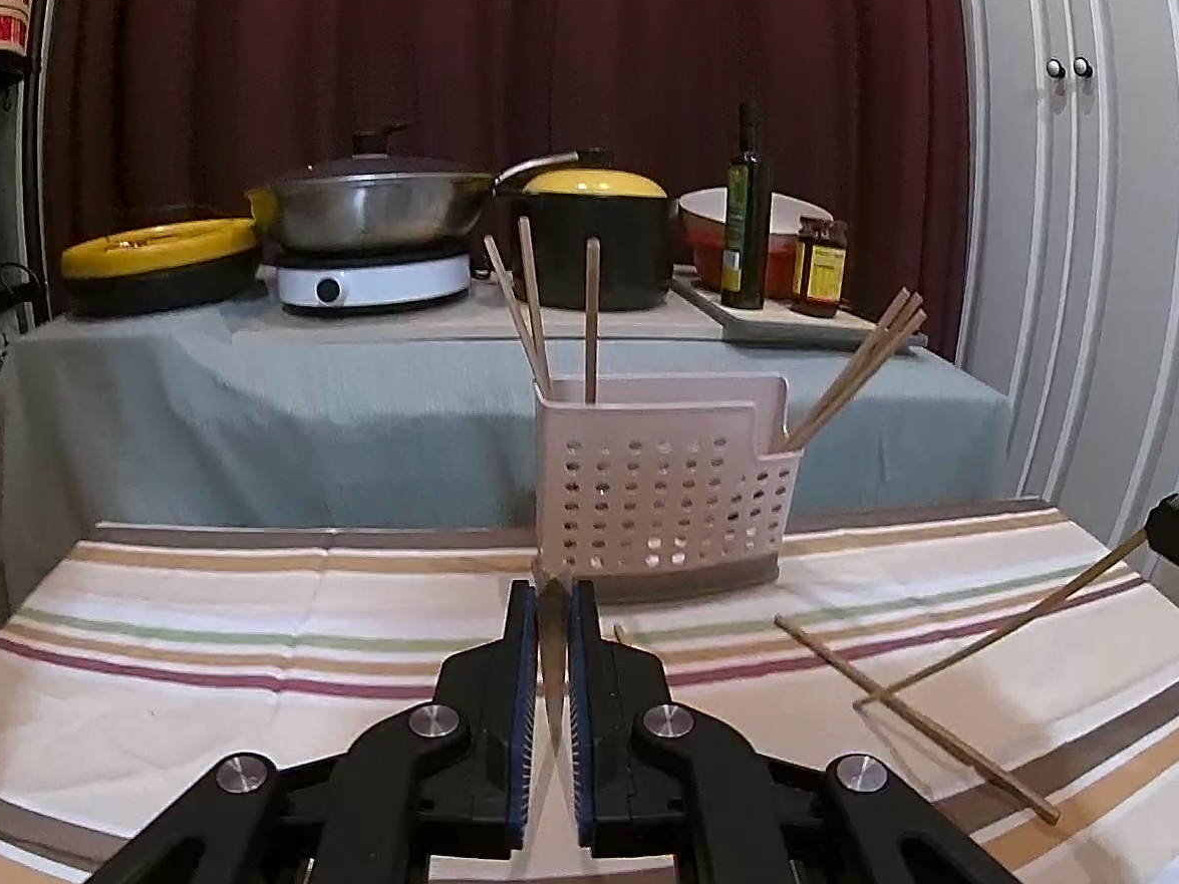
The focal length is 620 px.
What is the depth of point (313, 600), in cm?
41.5
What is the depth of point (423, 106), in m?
0.964
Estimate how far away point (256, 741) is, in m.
0.289
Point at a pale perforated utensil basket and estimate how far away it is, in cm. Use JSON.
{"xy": [661, 486], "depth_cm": 40.1}
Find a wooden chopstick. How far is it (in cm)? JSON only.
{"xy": [795, 631], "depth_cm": 38.8}
